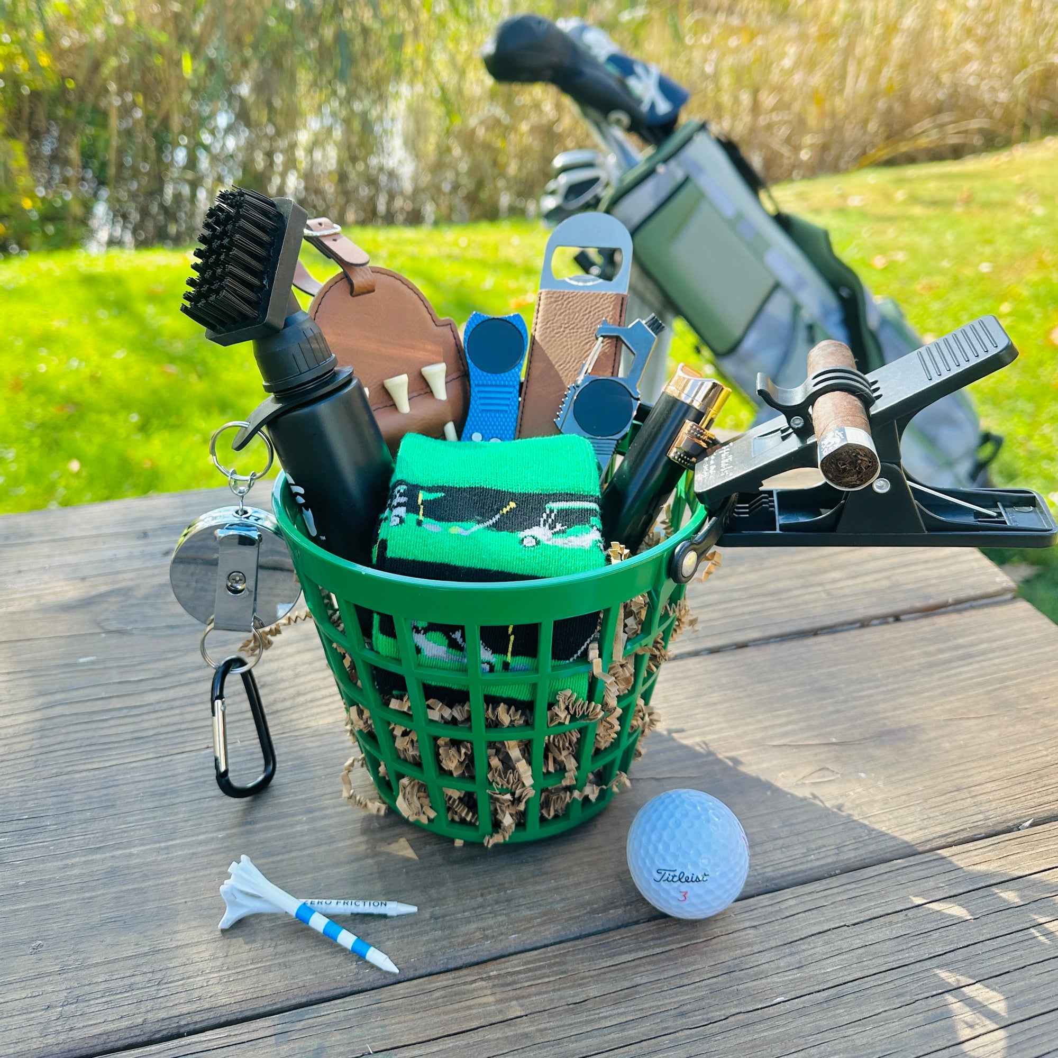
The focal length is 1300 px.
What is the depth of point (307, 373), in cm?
49.1
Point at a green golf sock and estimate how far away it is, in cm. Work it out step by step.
Location: (491, 546)
Edge pixels: (463, 698), (508, 442)
Size in the image = √((508 - 463)² + (698 - 442)²) = 260 px
Physical size ≈ 9.9 cm
Distance from the camera = focal length × physical size / size in the image = 1300 × 9.9 / 260 = 49.5 cm
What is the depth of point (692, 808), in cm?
50.9
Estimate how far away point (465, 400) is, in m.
0.615
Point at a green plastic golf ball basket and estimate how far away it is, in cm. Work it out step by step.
Location: (479, 684)
Edge pixels: (324, 646), (654, 684)
Size in the image = √((654 - 324)² + (684 - 646)²) = 332 px
Physical size ≈ 12.6 cm
Distance from the camera = focal length × physical size / size in the image = 1300 × 12.6 / 332 = 49.3 cm
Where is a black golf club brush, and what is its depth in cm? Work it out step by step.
Location: (292, 368)
Edge pixels: (219, 193), (368, 558)
Size in the image = √((368 - 219)² + (558 - 193)²) = 394 px
Physical size ≈ 14.9 cm
Distance from the camera = focal length × physical size / size in the image = 1300 × 14.9 / 394 = 49.2 cm
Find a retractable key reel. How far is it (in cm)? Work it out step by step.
Location: (236, 596)
Edge pixels: (233, 422), (239, 793)
Size in the image = √((239 - 233)² + (793 - 422)²) = 371 px
Physical size ≈ 15.2 cm
Distance from the camera = focal length × physical size / size in the image = 1300 × 15.2 / 371 = 53.3 cm
